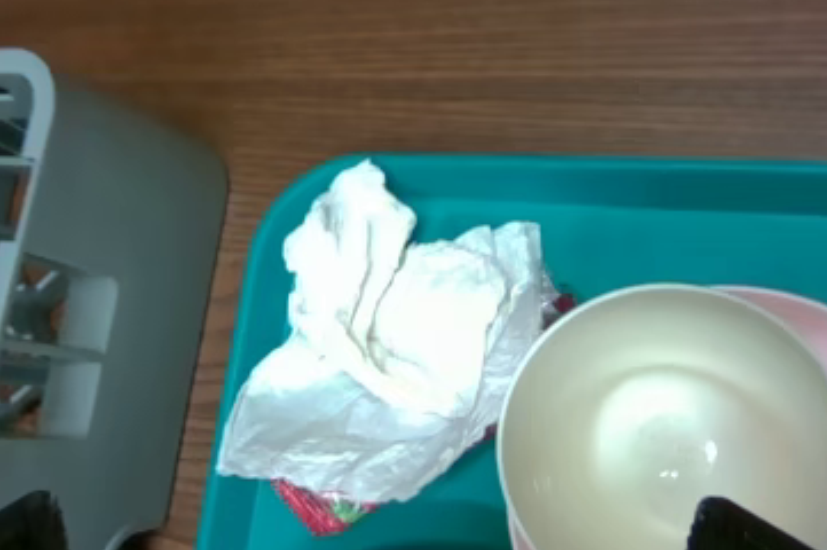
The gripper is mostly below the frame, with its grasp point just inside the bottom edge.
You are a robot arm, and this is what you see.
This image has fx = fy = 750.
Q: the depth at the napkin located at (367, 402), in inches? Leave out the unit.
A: 10.6
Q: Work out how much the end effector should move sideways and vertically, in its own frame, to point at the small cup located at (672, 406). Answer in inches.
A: right: 3.7, then down: 2.7
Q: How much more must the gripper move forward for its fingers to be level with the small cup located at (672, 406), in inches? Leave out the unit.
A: 4.9
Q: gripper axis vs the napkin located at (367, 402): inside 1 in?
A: No
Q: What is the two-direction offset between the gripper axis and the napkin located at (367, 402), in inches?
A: left: 0.1, then down: 3.4
